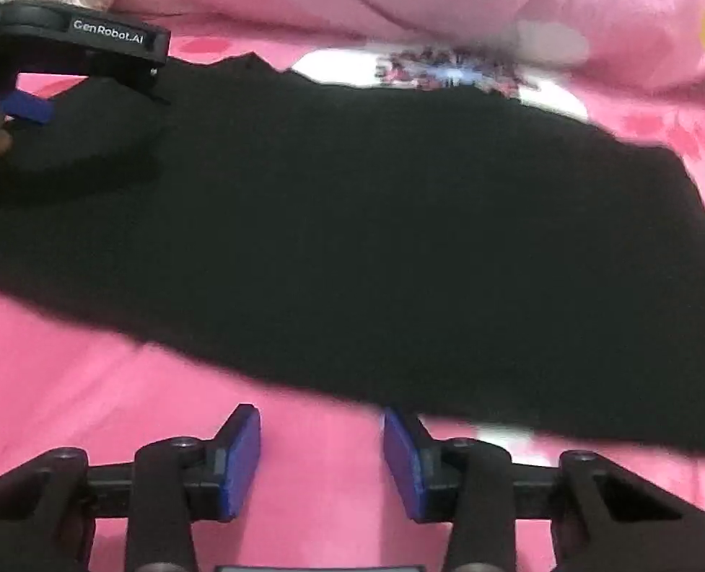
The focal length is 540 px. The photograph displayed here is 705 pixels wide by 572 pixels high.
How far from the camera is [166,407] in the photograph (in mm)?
155

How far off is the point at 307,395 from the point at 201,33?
46.0 centimetres

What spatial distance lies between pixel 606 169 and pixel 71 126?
338 millimetres

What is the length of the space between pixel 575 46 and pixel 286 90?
267 millimetres

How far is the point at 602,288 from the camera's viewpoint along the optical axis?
0.206 meters

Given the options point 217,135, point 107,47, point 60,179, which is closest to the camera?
point 107,47

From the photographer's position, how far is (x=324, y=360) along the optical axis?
6.76 inches

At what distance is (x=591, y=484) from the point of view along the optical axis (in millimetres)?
79

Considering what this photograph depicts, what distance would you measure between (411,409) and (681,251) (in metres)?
0.175

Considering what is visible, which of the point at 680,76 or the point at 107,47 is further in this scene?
the point at 680,76

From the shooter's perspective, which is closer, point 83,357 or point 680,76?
point 83,357

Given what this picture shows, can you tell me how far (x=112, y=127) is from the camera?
0.981 ft

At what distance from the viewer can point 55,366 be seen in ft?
0.537

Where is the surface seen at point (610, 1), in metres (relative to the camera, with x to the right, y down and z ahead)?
(0.228, -0.247, 0.380)

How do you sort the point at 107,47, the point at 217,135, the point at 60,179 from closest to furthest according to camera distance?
the point at 107,47 < the point at 60,179 < the point at 217,135

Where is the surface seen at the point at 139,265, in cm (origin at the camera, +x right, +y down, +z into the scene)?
(-8.5, -0.8, 20.2)

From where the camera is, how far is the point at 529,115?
351mm

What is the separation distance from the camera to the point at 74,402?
0.499 feet

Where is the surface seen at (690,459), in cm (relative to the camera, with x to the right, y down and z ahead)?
(11.4, 5.7, 14.7)

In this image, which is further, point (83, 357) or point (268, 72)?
point (268, 72)

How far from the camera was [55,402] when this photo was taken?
0.498 feet

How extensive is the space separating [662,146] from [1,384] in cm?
43.0

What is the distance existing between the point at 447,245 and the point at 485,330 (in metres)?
0.051
